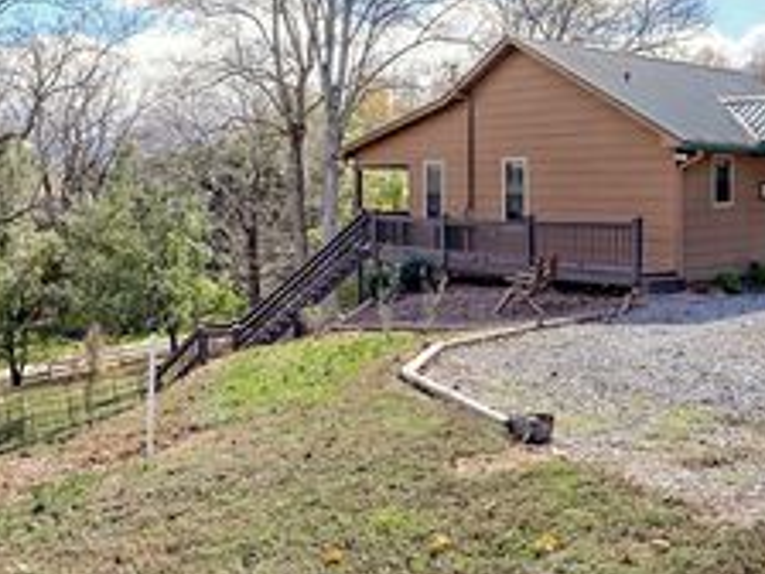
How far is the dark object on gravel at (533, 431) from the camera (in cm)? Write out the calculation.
Edges: (504, 426), (554, 426)
Physical size ≈ 37.7 cm
Apparent size = 554 - 504 = 50 px
Focal length ≈ 860 px
Distance from the camera = focal length × physical size / apparent size = 860 × 37.7 / 50 = 648.4 cm
